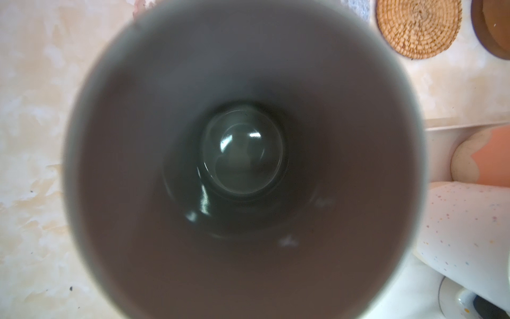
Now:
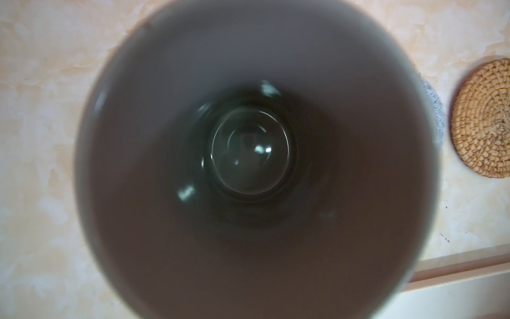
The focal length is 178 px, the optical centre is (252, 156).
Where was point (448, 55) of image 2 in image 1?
out of view
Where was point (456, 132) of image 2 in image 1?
[379, 17]
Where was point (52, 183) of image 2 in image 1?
[54, 34]
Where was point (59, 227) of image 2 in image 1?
[57, 69]
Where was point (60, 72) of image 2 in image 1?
out of view
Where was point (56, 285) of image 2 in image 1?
[51, 115]
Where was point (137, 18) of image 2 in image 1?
out of view
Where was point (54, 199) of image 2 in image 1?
[55, 47]
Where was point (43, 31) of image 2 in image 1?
out of view
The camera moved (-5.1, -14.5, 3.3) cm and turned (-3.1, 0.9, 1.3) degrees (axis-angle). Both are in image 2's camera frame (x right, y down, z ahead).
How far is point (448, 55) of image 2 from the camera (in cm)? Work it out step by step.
Match in image 1: out of view, so can't triangulate
Depth by eye: about 17.1 cm
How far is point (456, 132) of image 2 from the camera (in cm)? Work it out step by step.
Match in image 1: (379, 17)
Lens distortion: small, but non-square pixels can throw off triangulation
Depth by eye: about 16.9 cm
